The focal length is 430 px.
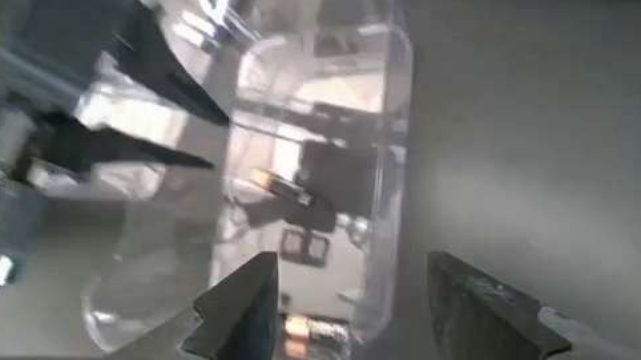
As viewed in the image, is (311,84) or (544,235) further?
(311,84)

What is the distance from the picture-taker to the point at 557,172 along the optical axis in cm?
26.0

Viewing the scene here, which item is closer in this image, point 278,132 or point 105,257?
point 278,132

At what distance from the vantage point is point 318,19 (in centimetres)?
35.2

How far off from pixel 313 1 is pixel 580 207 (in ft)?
0.815

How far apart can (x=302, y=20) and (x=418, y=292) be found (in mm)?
232

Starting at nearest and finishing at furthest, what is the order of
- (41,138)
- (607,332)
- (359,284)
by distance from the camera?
1. (41,138)
2. (607,332)
3. (359,284)

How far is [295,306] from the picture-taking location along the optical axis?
1.012 ft

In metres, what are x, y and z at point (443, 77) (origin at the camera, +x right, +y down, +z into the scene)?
(0.084, -0.070, 0.301)

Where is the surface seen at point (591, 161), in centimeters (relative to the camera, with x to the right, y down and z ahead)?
(15.7, -1.1, 25.4)

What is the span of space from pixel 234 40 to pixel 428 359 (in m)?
0.302

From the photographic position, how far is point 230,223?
1.145 feet

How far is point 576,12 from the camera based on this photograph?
275 millimetres

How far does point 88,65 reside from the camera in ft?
0.593

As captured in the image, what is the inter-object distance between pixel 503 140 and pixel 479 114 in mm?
23

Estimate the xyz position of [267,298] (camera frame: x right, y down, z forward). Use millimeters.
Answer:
(-11, 24, 88)

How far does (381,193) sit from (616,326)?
0.153 meters

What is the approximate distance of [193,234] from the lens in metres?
0.364

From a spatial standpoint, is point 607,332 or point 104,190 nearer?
point 607,332

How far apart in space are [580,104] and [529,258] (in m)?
0.097

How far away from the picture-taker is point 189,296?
1.156 ft

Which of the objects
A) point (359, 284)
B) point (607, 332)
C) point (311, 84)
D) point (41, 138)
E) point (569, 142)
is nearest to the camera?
point (41, 138)

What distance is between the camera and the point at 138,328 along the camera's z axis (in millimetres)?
367
